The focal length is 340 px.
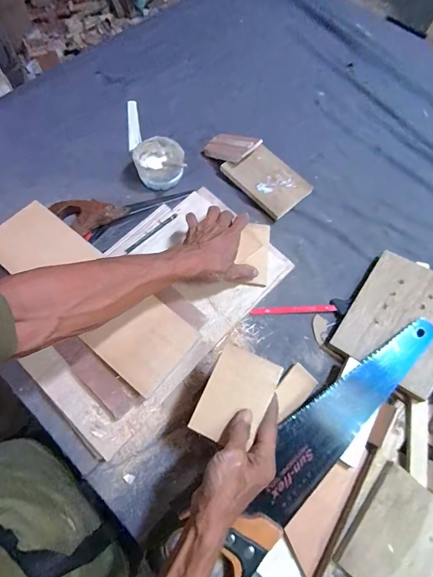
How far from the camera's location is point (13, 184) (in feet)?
2.215

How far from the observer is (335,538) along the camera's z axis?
1.446ft

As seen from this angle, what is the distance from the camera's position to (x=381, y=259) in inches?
23.86

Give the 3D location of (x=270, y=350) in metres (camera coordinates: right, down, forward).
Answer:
(0.088, 0.100, 0.557)

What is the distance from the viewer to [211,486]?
351mm

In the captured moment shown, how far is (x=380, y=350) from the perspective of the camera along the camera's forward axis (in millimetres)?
515

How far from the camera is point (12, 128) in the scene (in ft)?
2.424

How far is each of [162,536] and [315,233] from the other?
53.8 cm

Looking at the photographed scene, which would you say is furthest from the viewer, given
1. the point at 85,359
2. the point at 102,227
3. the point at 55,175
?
the point at 55,175

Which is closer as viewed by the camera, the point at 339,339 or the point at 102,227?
the point at 339,339

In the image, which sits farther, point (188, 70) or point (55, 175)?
point (188, 70)

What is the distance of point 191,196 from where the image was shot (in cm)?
62.8

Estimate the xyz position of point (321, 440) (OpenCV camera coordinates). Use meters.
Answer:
(0.144, 0.208, 0.473)

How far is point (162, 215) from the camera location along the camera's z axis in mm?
605

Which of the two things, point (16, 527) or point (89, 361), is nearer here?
point (16, 527)

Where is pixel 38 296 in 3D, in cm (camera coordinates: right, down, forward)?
(-16.1, 0.6, 30.5)

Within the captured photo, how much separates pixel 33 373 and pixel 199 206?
385 millimetres

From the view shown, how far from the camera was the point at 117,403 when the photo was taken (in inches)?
18.49

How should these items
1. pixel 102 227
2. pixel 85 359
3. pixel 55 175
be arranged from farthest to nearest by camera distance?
pixel 55 175 → pixel 102 227 → pixel 85 359

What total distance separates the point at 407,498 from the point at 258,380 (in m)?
0.252

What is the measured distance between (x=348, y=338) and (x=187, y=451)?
30.0 cm

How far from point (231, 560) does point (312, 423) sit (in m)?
0.194

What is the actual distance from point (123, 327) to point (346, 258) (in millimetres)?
418
